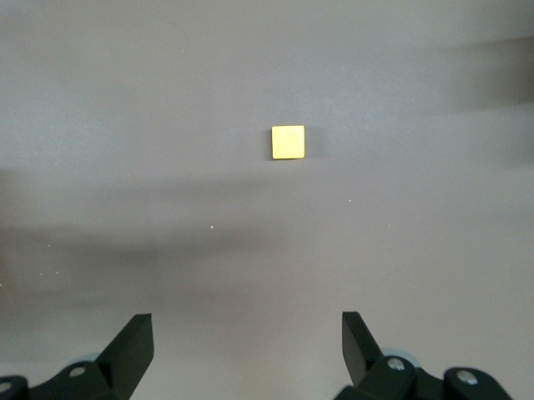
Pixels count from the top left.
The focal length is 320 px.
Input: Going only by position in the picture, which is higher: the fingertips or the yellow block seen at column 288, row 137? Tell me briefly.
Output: The yellow block seen at column 288, row 137 is higher in the picture.
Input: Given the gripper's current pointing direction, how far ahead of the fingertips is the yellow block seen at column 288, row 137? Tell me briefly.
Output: Roughly 348 mm ahead of the tips.
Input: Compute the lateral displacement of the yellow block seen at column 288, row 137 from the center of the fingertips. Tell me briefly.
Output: Roughly 44 mm to the right.
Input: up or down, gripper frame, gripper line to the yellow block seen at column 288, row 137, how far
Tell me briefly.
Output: A correction of 118 mm up.
